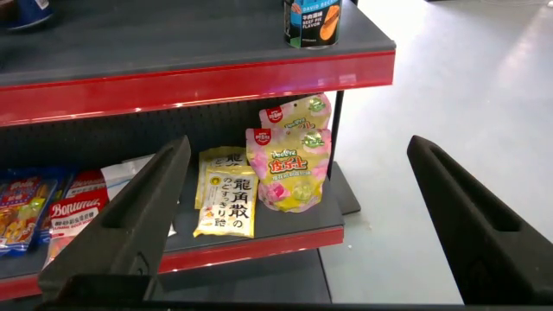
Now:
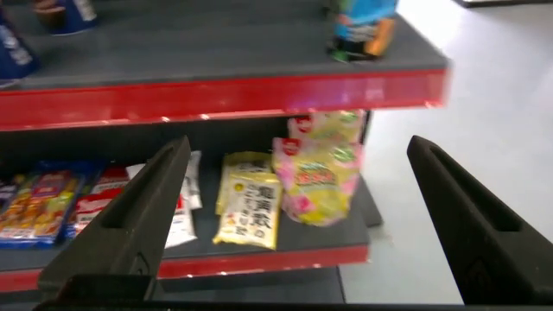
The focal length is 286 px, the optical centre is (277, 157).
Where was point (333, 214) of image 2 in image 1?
[308, 199]
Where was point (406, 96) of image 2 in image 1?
[359, 77]
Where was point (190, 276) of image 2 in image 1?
[175, 270]
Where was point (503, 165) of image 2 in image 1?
[468, 148]
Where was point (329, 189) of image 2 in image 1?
[302, 175]
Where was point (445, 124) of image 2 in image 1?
[414, 112]
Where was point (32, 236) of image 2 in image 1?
[3, 245]
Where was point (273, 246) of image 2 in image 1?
[251, 235]
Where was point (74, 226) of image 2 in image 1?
[49, 232]
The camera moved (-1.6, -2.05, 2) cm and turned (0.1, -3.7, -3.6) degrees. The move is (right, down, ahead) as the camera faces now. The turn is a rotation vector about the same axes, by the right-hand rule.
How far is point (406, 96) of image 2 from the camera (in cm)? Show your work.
Same point in image 1: (359, 77)
Lens distortion: small
With the camera's turn undone = (359, 77) rotated by (-0.1, 3.7, 3.6) degrees = (384, 82)
Parallax in x = 384 - 406 = -22 px
Pixels from centre = 384 - 277 = 107 px
Depth = (focal length * move right - pixels from centre * move ahead) / parallax = (286 * (-1.6) - 107 * 2) / (-22) = (-457.6 - 214) / (-22) = -671.6 / (-22) = 30.5 cm
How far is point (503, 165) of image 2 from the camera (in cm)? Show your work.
Same point in image 1: (468, 148)
Lens distortion: small
With the camera's turn undone = (468, 148) rotated by (-0.1, 3.7, 3.6) degrees = (496, 161)
Parallax in x = 496 - 503 = -7 px, too small to triangulate
Depth by eye ≈ 145.5 cm
